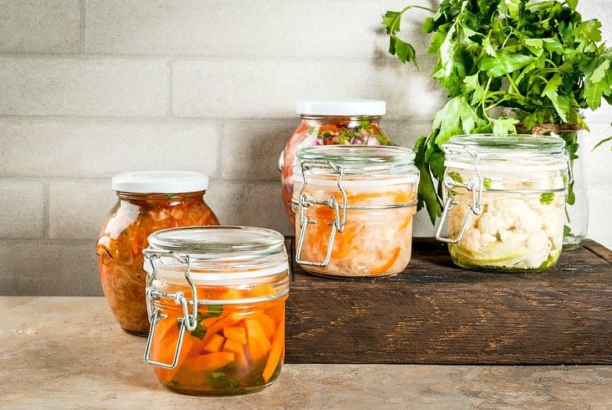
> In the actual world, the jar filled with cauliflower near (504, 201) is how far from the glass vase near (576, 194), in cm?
About 15.2 centimeters.
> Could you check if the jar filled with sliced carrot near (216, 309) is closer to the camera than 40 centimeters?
No
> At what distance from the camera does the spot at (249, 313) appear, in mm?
850 millimeters, roughly.
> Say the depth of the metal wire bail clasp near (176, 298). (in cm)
Its depth is about 84.1 centimeters.
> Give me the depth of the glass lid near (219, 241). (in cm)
Around 86.2 centimeters.
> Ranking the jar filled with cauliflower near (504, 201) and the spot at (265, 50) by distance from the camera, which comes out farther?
The spot at (265, 50) is farther.
